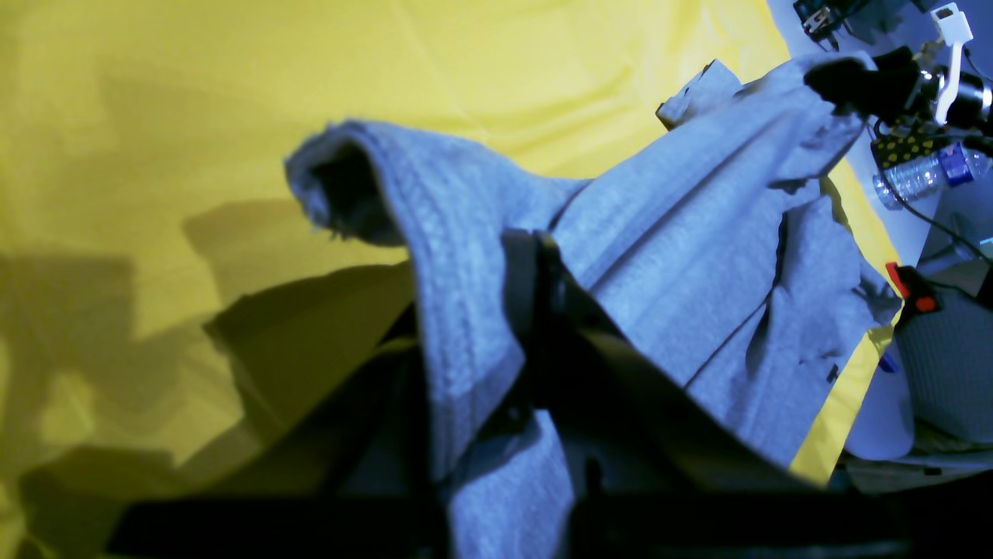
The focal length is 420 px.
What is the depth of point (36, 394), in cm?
14.4
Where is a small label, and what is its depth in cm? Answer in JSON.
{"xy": [949, 156], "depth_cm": 65.5}
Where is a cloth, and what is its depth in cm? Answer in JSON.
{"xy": [780, 313], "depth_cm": 39.0}
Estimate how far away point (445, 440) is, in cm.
8.6
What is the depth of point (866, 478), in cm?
128.0
